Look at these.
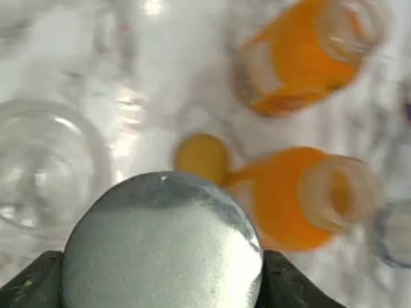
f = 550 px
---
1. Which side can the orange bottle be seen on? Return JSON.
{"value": "right"}
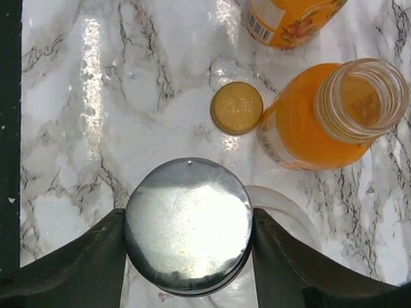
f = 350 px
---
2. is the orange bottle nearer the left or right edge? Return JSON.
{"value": "right"}
